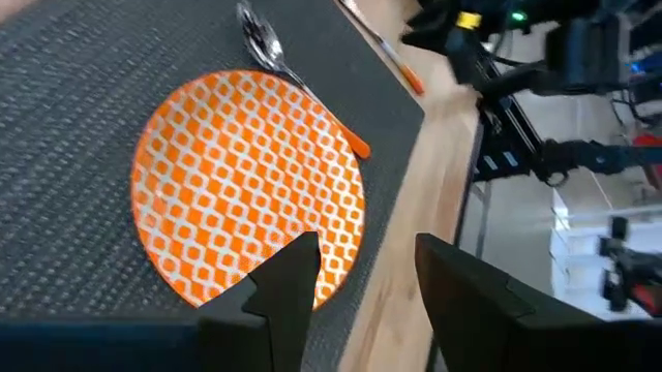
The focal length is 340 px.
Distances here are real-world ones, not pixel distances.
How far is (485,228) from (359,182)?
2.200 meters

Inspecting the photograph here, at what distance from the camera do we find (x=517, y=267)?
8.192 ft

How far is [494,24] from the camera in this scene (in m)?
0.364

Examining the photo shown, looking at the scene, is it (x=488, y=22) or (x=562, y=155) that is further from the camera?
(x=562, y=155)

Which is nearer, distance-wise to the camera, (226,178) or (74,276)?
(74,276)

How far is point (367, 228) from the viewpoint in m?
0.383

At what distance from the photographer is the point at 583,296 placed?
9.695ft

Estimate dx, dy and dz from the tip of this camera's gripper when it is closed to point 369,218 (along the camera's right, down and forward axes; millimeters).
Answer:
(31, 14, 278)

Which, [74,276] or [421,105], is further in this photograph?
[421,105]

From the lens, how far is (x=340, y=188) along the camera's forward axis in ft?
1.113

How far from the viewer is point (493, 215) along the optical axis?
94.41 inches

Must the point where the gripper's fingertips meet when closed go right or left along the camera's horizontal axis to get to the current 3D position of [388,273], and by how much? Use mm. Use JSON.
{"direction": "right", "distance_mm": 54}

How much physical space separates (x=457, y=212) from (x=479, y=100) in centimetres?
25.1

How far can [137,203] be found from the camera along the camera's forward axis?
0.222 m

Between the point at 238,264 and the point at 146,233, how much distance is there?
0.252 ft

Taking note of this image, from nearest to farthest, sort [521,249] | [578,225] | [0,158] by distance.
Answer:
[0,158] < [521,249] < [578,225]

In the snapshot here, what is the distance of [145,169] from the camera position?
9.12 inches

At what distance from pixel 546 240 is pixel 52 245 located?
3468mm

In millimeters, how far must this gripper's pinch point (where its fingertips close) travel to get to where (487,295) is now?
49

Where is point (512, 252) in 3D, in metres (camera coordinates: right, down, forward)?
(1.335, 0.472, 2.486)

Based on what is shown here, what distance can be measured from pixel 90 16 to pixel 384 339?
0.398 m

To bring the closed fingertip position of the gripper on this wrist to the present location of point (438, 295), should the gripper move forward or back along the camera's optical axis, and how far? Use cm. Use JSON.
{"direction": "back", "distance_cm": 2.3}

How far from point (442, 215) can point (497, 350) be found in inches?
17.55

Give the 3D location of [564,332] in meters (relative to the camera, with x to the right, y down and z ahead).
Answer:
(0.032, 0.020, 0.046)

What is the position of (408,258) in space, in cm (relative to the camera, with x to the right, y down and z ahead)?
(9.3, 8.7, 42.1)

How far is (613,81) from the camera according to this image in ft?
1.023

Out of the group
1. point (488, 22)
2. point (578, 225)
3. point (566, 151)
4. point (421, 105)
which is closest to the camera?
point (488, 22)
